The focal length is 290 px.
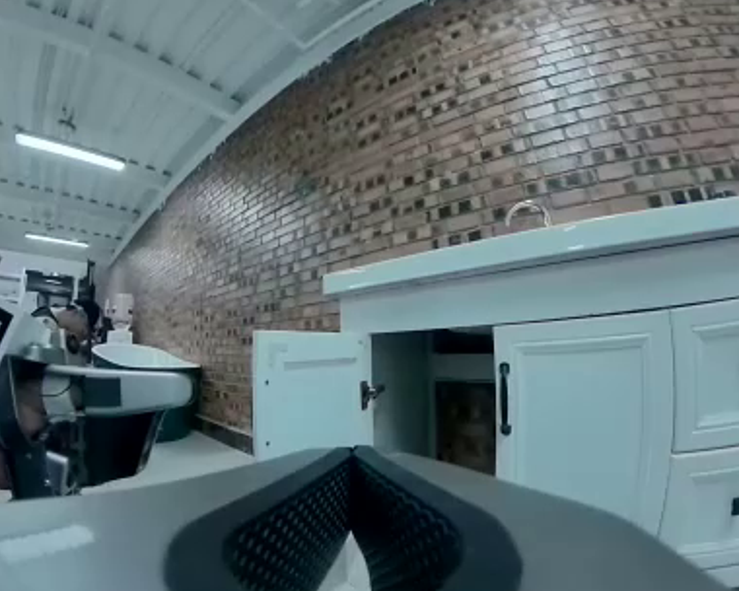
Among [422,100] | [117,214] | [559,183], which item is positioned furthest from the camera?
[117,214]

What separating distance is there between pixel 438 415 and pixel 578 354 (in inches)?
25.24

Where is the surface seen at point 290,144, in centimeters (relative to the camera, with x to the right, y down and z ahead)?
(-47.3, -92.9, 165.8)

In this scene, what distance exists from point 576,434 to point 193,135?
3.787 metres

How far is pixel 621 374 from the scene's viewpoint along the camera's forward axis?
36.6 centimetres

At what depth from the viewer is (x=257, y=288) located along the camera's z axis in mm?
1684

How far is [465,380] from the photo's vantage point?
35.86 inches

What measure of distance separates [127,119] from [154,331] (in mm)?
2352

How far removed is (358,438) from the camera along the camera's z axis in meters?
0.569

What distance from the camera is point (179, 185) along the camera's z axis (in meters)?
2.867

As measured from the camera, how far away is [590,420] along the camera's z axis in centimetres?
38.2

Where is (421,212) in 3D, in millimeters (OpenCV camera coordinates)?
(199, -318, 1108)

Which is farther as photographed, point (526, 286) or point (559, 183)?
point (559, 183)

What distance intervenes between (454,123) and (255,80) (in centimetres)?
195.4

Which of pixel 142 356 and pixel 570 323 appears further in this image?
pixel 142 356

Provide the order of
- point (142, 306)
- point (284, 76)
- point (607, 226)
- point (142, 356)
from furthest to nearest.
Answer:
point (142, 306), point (142, 356), point (284, 76), point (607, 226)

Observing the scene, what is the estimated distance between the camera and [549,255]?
1.376 ft

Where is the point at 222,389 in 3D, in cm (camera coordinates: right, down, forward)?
(-101.0, 65.0, 182.8)

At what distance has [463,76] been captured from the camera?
1.046 meters

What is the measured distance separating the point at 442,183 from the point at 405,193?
0.519 feet

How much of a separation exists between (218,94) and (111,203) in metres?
3.342

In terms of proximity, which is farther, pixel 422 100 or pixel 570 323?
pixel 422 100

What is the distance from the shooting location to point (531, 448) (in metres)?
0.425
